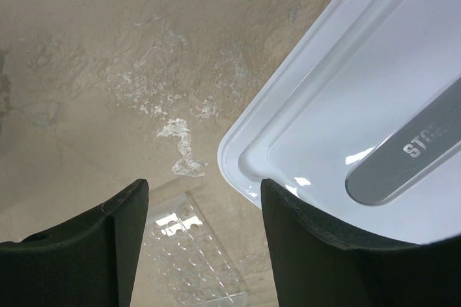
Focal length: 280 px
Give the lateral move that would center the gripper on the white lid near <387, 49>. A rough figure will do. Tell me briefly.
Estimate: 12cm to the right.
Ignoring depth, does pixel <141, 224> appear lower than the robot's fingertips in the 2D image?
Yes.
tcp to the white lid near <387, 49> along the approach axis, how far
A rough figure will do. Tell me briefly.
About 8cm.
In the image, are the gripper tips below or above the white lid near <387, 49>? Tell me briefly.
In the image, the gripper tips are below the white lid near <387, 49>.
